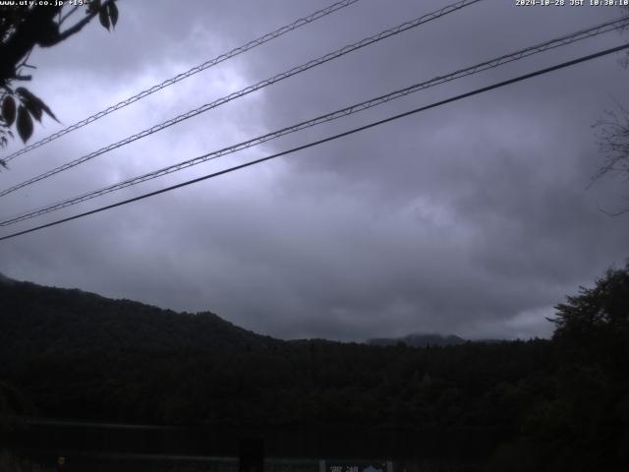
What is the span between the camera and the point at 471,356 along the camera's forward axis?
210 feet

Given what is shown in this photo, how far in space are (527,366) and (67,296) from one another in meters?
34.2

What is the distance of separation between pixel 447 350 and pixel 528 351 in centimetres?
1404

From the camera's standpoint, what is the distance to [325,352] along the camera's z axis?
249ft

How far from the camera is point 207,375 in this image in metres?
64.2

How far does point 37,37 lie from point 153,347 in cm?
6231

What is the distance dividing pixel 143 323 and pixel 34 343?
24.9 meters

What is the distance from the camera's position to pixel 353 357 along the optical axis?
246ft

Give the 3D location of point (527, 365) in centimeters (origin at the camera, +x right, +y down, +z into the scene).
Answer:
(1651, 1003, 5528)

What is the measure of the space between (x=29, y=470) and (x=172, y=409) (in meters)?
42.9

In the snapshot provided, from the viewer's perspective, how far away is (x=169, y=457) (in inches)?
1153

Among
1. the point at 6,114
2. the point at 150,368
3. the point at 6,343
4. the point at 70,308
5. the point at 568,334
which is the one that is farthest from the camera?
the point at 150,368

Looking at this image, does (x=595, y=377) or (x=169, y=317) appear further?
(x=169, y=317)

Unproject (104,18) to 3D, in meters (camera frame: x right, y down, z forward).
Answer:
(-1.08, -1.12, 3.65)

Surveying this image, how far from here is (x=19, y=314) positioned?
1521 inches

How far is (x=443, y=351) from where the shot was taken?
2778 inches

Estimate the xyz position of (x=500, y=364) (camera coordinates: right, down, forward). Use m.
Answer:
(15.41, 10.61, 58.97)

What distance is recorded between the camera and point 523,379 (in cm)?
5234

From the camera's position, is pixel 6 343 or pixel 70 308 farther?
pixel 70 308

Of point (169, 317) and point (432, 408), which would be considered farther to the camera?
point (169, 317)

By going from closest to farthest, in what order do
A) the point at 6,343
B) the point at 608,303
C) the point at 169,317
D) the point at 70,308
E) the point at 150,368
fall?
the point at 608,303
the point at 6,343
the point at 70,308
the point at 150,368
the point at 169,317

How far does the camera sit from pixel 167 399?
2320 inches

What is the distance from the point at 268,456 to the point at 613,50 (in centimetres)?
3020
